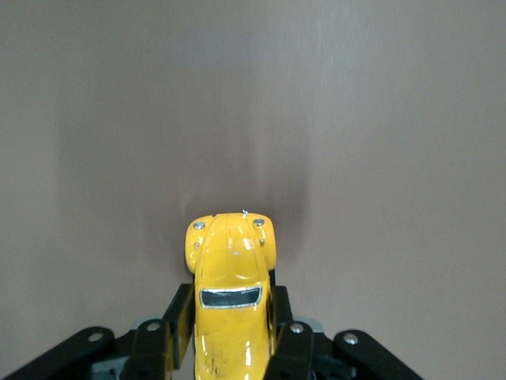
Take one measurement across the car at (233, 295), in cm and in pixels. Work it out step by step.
Physical size ≈ 3.6 cm
Opposite edges: (194, 295), (270, 295)
Size in pixels = 270 - 194 = 76 px
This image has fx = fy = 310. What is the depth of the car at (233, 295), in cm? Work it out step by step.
Depth = focal length * physical size / size in pixels = 310 * 3.6 / 76 = 14.7 cm
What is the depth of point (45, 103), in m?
0.17
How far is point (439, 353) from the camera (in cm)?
18.1
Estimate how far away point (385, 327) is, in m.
0.18
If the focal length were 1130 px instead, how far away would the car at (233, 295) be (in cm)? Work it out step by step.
Depth = focal length * physical size / size in pixels = 1130 * 3.6 / 76 = 53.5 cm
